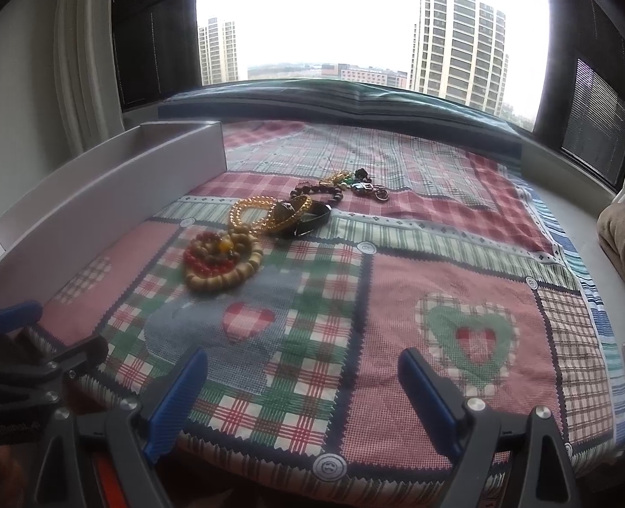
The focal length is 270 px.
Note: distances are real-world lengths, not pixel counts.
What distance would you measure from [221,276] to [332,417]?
16.5cm

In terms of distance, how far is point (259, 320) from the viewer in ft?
0.73

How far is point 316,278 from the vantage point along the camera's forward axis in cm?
26.3

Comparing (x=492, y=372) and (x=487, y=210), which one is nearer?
(x=492, y=372)

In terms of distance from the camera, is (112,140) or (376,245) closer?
(376,245)

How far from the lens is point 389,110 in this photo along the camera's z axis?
61.6cm

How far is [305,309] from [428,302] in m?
0.12

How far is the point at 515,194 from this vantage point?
1.499ft

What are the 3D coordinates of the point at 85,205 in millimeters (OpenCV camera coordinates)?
(-289, -70, 243)

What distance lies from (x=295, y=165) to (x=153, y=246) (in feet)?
0.95

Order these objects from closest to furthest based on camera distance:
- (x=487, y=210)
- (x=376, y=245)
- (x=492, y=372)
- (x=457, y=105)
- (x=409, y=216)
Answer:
1. (x=492, y=372)
2. (x=376, y=245)
3. (x=409, y=216)
4. (x=487, y=210)
5. (x=457, y=105)

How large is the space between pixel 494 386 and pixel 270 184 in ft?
1.32

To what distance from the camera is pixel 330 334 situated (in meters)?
0.21

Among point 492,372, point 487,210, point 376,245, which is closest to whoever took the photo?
point 492,372

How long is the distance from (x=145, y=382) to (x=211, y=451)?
3.14 inches

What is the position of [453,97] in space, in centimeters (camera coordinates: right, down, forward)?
(45.8, -51.2, 65.7)

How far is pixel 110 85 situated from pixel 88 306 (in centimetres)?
92.2

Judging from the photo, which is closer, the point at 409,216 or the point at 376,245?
the point at 376,245

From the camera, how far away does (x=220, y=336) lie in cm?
20.5

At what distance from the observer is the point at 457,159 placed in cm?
56.0

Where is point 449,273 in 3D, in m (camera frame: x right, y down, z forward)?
(0.155, 0.020, 0.272)

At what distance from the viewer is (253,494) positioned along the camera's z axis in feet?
0.62

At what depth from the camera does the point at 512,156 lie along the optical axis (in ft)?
1.88
